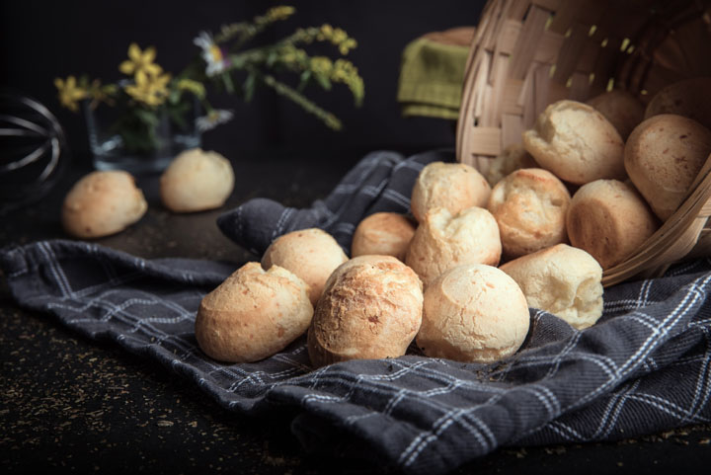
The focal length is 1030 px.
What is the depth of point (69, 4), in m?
0.82
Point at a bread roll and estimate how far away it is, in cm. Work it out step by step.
Location: (253, 314)
Edges: (197, 341), (307, 288)
Span in pixels = √((307 − 197)² + (341 − 288)²) = 122 px
Actual span ≈ 5.5 cm
Distance from the camera = focal length × actual span ÷ span in pixels = 1030 × 5.5 ÷ 122 = 46.4 cm
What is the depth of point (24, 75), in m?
0.84
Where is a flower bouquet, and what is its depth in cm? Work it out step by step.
Location: (185, 98)
Edges: (87, 124), (354, 44)
Span in pixels = √((354 − 87)² + (124 − 44)²) = 279 px
Actual span ≈ 20.0 cm
Distance from the camera = focal length × actual span ÷ span in pixels = 1030 × 20.0 ÷ 279 = 73.8 cm
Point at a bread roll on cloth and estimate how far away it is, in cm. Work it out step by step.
Location: (366, 311)
Edges: (310, 357), (413, 272)
Span in pixels = √((413 − 310)² + (357 − 272)²) = 134 px
Actual span ≈ 5.8 cm
Distance from the camera = focal length × actual span ÷ span in pixels = 1030 × 5.8 ÷ 134 = 44.6 cm
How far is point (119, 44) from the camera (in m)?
0.84
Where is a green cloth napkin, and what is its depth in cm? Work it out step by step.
Location: (432, 78)
Edges: (425, 116), (438, 40)
Span in pixels = √((438 − 425)² + (116 − 40)²) = 77 px
Actual span ≈ 4.9 cm
Distance from the camera = focal length × actual span ÷ span in pixels = 1030 × 4.9 ÷ 77 = 65.5 cm
